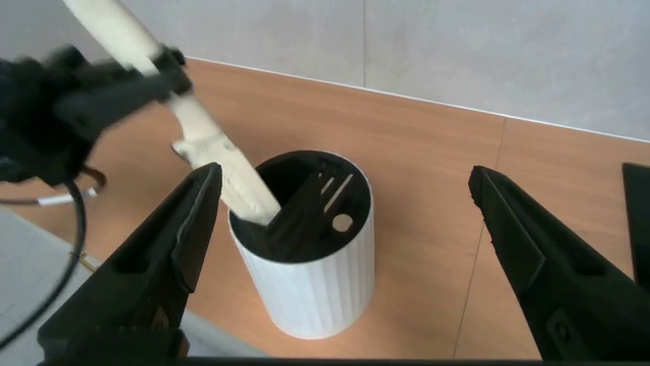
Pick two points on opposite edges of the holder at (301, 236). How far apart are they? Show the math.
Physical size: about 23.3 cm
Opposite edges: (301, 150), (301, 338)
Size in the image = 338 - 150 = 188 px
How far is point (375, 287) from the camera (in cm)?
46.4
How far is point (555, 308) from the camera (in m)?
0.077
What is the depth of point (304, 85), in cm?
84.2
